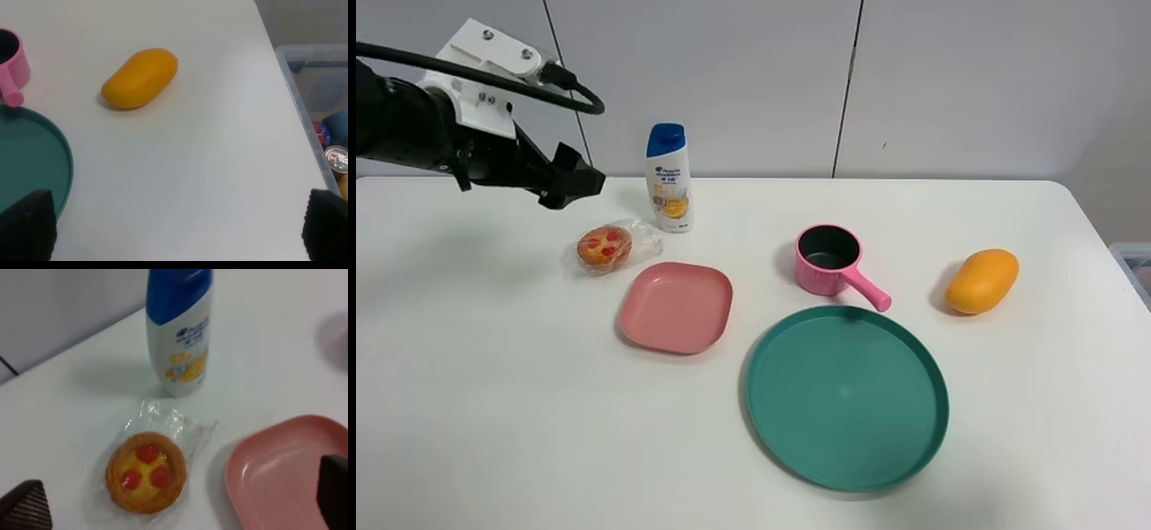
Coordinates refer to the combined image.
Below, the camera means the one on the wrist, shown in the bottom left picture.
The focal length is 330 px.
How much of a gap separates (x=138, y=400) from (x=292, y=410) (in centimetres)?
15.5

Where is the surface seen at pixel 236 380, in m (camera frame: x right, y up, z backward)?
(0.066, 0.017, -0.347)

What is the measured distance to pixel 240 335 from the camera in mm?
371

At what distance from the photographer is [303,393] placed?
0.33 meters

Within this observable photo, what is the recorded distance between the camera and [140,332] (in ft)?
1.26

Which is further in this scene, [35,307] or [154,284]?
[35,307]

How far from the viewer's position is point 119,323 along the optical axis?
395mm

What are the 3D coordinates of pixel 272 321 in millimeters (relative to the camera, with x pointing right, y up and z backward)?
(112, 86, -376)

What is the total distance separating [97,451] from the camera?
32.5cm

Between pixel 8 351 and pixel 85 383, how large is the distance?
0.09 meters

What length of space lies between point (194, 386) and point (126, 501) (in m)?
0.13

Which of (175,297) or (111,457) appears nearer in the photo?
(175,297)

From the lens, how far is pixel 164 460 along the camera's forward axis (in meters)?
0.29

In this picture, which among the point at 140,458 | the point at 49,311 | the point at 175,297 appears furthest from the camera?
the point at 49,311

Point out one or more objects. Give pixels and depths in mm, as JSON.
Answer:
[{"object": "pastry", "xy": [146, 471], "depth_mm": 284}]

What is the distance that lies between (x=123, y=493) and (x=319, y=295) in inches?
12.17

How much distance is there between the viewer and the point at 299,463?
0.994 feet

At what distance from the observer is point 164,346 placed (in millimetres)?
256
